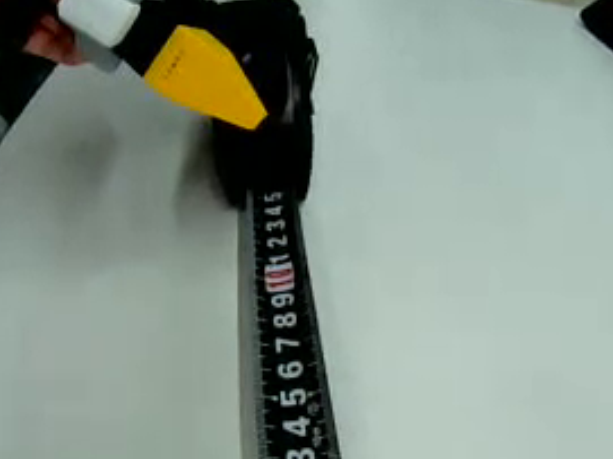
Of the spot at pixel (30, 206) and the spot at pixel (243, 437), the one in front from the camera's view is the spot at pixel (243, 437).
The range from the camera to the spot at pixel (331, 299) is 19.1 centimeters.
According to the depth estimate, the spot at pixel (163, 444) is 14.8 centimeters from the camera.
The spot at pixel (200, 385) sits 16.4 centimeters from the camera.
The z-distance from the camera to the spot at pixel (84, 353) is 17.3 centimeters.
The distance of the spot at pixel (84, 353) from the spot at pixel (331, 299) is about 10.3 centimeters.
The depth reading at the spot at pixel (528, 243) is 21.3 centimeters.
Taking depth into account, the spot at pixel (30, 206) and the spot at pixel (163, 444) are 16.7 centimeters apart.
